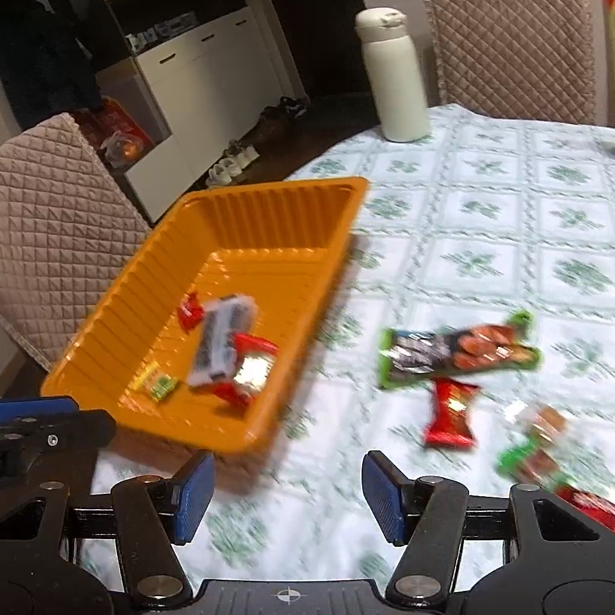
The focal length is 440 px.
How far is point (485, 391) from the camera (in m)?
0.272
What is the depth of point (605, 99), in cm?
81.4
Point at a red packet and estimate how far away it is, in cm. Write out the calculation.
Position in the image: (451, 413)
Endpoints: (448, 449), (455, 380)
Span in pixels = √((455 − 448)² + (449 − 380)²) = 69 px
True span ≈ 4.4 cm
Depth = focal length × true span / span in pixels = 440 × 4.4 / 69 = 28.1 cm
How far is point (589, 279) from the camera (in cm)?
29.7
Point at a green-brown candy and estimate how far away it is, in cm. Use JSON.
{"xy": [537, 464], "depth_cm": 21.7}
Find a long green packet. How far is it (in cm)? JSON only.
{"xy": [457, 348], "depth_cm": 27.6}
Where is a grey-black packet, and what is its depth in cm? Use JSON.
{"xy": [222, 339], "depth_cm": 35.0}
